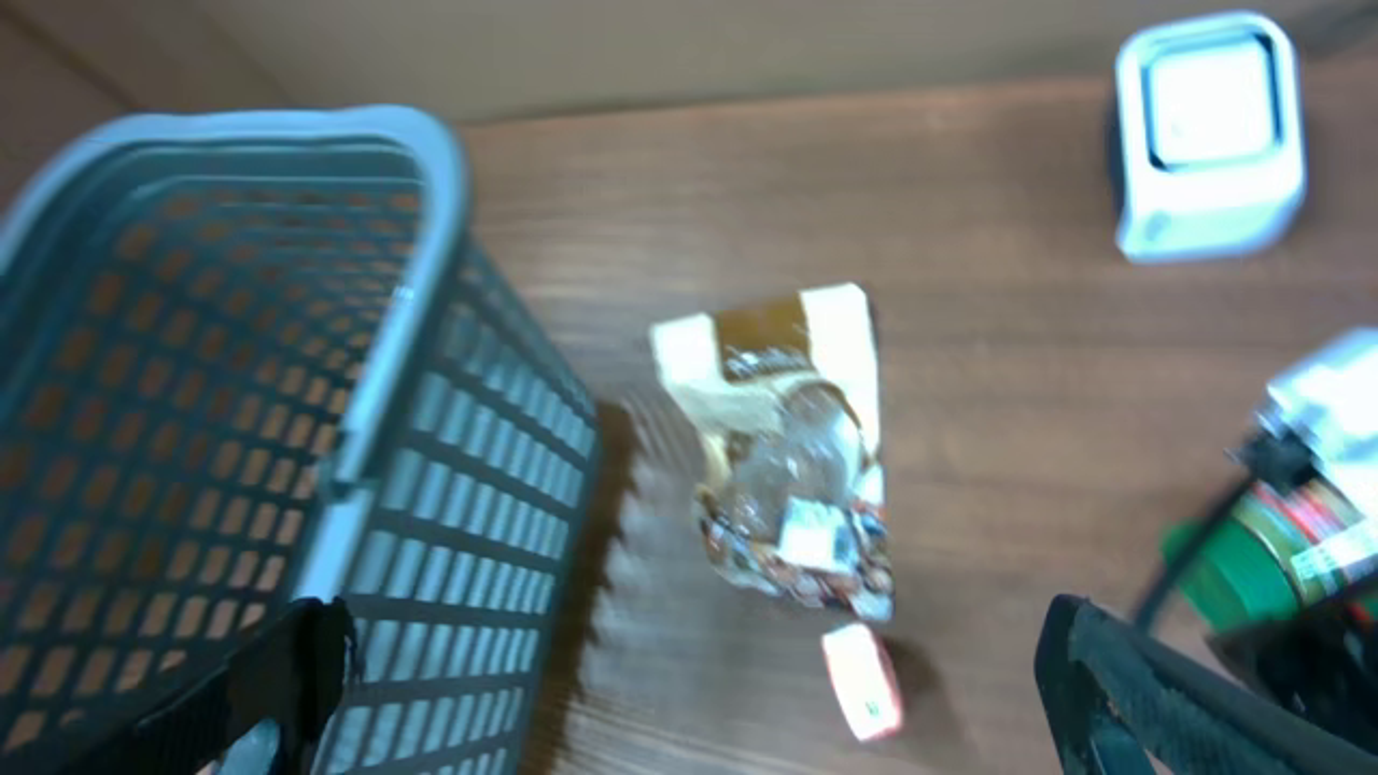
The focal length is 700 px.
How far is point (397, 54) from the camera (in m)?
0.657
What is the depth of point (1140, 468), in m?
0.432
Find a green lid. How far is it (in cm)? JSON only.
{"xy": [1236, 588], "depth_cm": 34.3}
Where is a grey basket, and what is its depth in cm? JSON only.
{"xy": [298, 429], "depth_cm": 54.1}
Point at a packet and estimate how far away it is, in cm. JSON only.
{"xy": [767, 373], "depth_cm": 48.7}
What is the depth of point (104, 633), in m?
0.432
